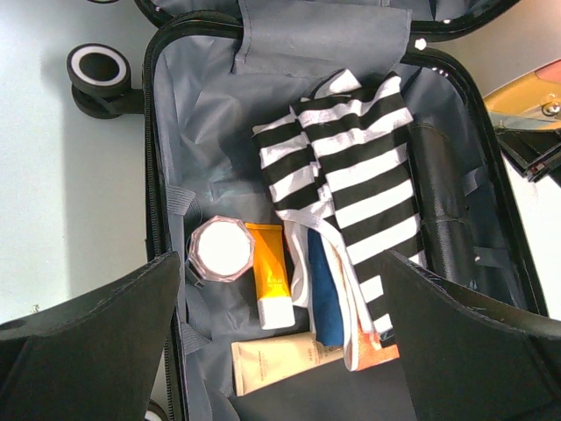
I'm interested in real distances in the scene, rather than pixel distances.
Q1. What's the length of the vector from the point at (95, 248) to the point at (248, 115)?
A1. 221 mm

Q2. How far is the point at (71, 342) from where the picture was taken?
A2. 73 mm

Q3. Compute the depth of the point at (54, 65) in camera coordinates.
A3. 342 mm

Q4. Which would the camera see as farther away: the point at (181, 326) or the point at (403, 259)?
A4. the point at (181, 326)

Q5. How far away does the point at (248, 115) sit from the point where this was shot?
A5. 409 mm

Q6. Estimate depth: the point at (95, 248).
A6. 328 mm

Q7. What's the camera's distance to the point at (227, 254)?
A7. 350 mm

